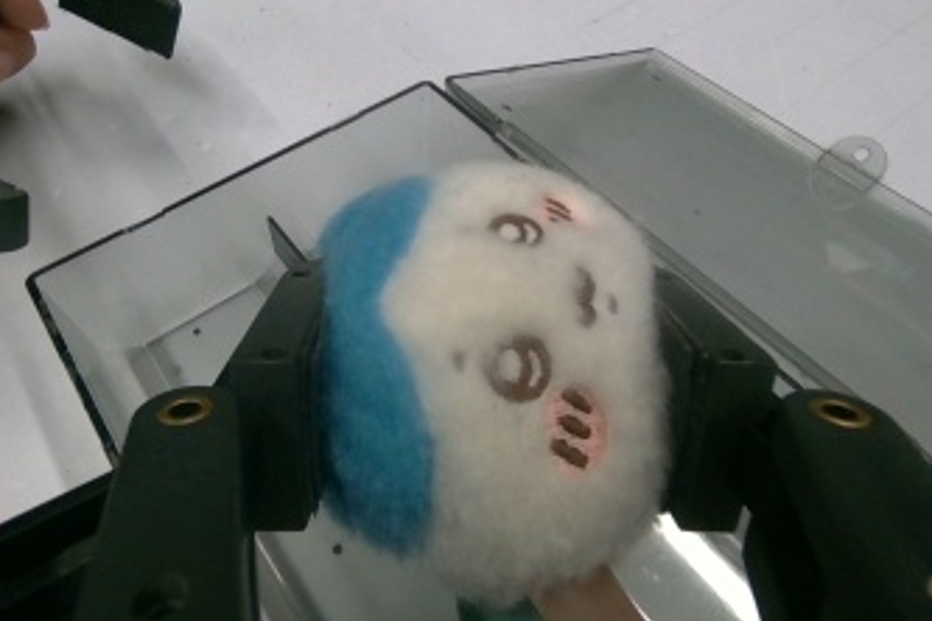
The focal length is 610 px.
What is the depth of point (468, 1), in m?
0.29
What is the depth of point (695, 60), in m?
0.26
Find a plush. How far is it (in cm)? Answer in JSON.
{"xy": [491, 376], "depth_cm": 7.7}
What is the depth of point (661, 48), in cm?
26.6
